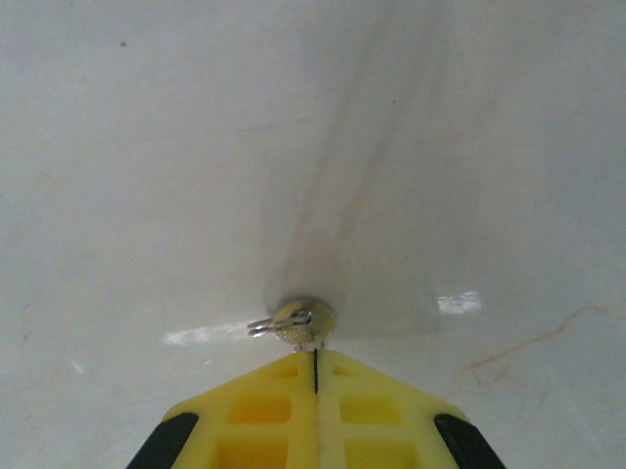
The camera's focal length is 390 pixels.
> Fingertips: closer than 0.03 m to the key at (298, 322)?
Yes.
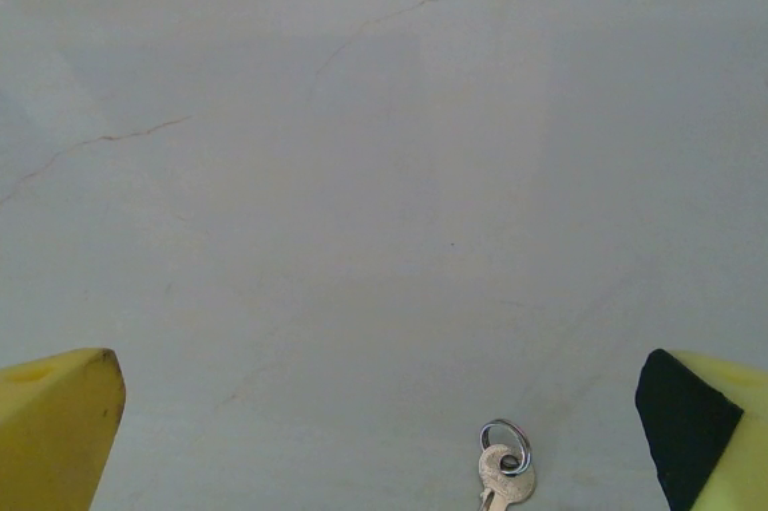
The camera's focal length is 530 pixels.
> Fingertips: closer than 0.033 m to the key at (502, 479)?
No.
